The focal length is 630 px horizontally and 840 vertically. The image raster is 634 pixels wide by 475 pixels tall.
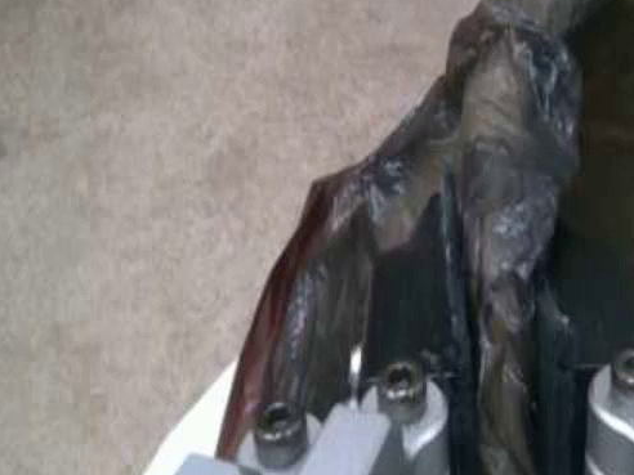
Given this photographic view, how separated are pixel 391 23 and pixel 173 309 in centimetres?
45.0

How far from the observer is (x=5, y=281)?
66.7 centimetres

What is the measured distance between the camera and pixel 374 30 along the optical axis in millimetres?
893

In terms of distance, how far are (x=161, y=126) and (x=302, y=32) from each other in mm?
221

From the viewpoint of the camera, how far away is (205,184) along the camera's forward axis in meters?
0.74

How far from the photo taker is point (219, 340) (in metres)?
0.63

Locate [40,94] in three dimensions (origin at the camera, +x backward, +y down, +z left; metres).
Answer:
(-0.808, -0.127, 0.320)

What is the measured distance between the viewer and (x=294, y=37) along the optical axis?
87.8cm

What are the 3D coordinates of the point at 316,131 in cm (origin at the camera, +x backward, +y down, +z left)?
(-77.9, -9.6, -0.1)

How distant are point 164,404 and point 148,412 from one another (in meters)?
0.01

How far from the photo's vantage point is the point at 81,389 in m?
0.61

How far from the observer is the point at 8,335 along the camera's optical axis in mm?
636

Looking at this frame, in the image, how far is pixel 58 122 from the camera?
2.568ft

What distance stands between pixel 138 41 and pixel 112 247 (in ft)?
0.87

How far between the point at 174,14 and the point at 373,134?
1.030ft

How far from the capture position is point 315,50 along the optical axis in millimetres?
864

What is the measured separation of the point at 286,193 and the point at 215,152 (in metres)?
0.10

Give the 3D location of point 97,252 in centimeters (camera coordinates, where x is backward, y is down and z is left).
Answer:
(-68.7, 1.1, 21.7)
